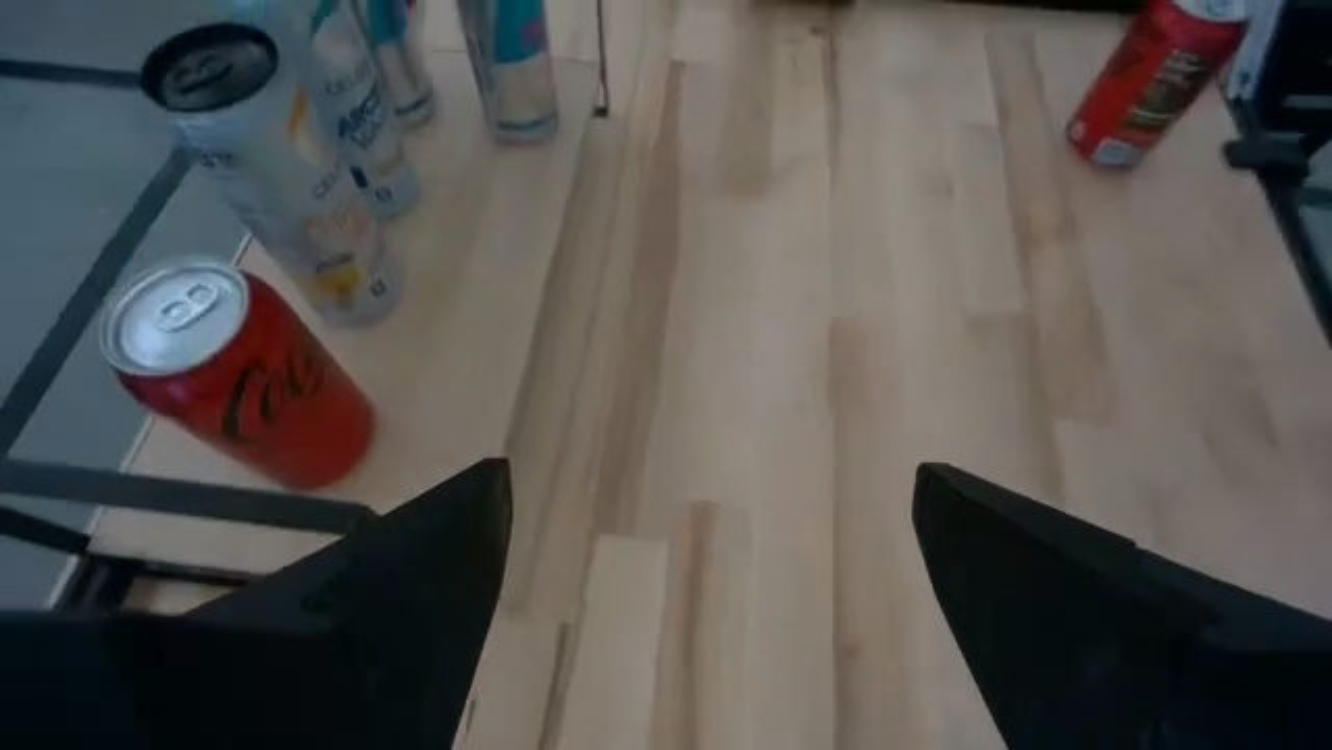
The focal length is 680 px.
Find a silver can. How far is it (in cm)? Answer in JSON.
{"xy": [219, 82], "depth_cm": 27.2}
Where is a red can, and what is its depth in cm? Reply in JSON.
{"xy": [219, 361], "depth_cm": 24.9}
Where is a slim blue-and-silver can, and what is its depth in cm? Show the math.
Location: (525, 48)
Opposite edges: (476, 74), (550, 63)
Size in pixels = √((550 - 476)² + (74 - 63)²) = 75 px
Real size ≈ 4.7 cm
Depth = focal length × real size / size in pixels = 680 × 4.7 / 75 = 42.6 cm
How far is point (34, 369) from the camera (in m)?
1.367
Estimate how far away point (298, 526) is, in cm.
20.5
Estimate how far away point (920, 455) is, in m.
0.414
